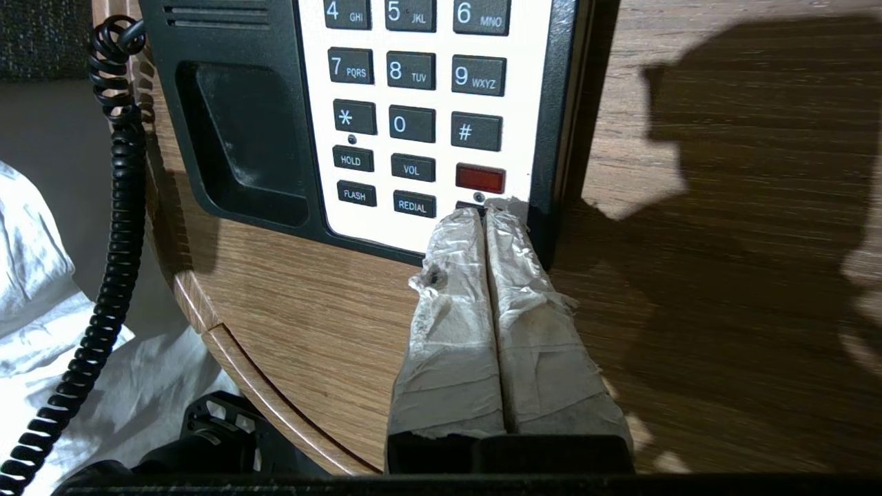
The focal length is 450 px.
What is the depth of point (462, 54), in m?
0.12
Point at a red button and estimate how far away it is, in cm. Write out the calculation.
Pixel: (479, 178)
Opposite edges: (456, 174), (503, 182)
Apparent size = √((503 − 456)² + (182 − 174)²) = 48 px
Physical size ≈ 1.5 cm
Distance = focal length × physical size ÷ apparent size = 450 × 1.5 ÷ 48 = 14.1 cm
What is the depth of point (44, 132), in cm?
44.0
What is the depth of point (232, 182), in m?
0.19
